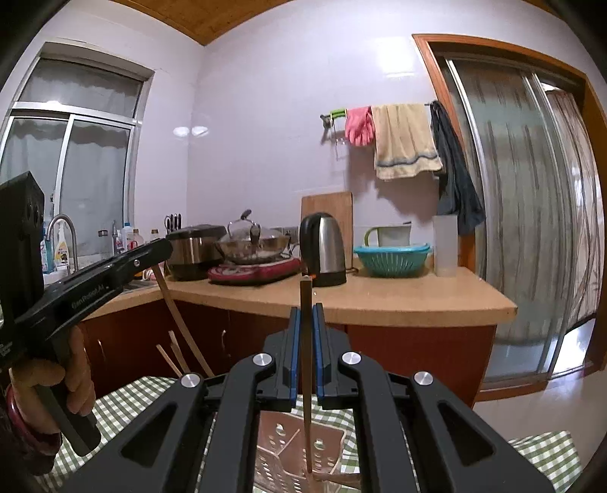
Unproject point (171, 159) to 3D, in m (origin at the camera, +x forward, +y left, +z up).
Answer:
(1.381, 0.968, 0.698)

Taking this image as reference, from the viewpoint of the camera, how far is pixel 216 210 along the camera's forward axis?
1395 mm

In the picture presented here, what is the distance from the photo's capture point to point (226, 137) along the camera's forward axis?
4.365 ft

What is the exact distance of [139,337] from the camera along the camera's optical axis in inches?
26.63

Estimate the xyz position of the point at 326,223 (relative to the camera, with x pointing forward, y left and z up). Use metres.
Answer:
(0.711, -0.066, 0.099)

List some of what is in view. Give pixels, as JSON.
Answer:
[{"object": "glass sliding door", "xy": [531, 228]}, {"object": "sink", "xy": [140, 285]}]

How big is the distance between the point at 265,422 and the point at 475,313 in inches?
17.29

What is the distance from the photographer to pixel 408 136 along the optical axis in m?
0.818

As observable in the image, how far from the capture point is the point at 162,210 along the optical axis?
4.408 feet

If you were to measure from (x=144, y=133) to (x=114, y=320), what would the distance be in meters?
1.266

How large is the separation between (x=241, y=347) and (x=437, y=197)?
974 mm

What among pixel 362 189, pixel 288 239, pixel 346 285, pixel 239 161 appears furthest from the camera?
pixel 239 161

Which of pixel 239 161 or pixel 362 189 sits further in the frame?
pixel 239 161

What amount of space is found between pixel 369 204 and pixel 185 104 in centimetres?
166.0

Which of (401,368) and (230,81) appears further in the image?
(230,81)

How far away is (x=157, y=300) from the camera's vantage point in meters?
0.775

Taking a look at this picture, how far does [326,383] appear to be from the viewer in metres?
0.071

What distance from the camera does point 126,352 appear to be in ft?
2.006
